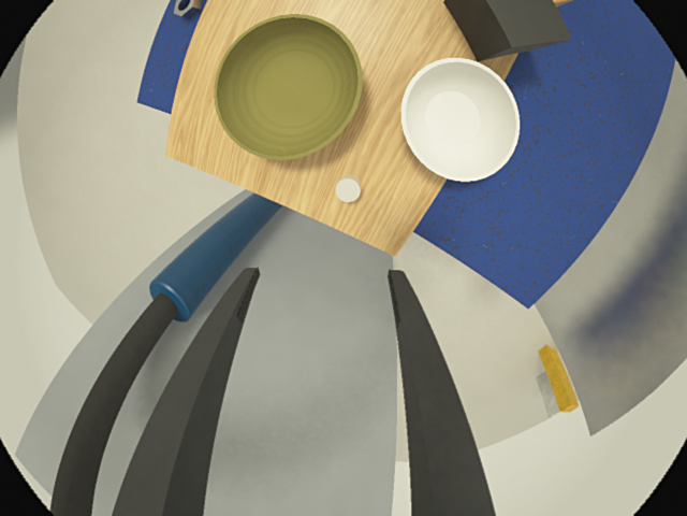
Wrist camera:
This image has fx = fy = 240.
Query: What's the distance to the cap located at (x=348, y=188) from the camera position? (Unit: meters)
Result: Around 0.19 m.
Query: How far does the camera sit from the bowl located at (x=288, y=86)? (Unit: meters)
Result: Roughly 0.16 m from the viewpoint.
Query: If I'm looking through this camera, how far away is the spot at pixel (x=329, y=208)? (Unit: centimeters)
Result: That's 22 cm.
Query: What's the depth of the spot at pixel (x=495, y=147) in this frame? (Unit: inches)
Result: 6 in, roughly.
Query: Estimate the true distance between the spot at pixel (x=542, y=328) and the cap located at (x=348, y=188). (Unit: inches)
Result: It's about 65 in.
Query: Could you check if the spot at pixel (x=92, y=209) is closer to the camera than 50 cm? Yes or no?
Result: no
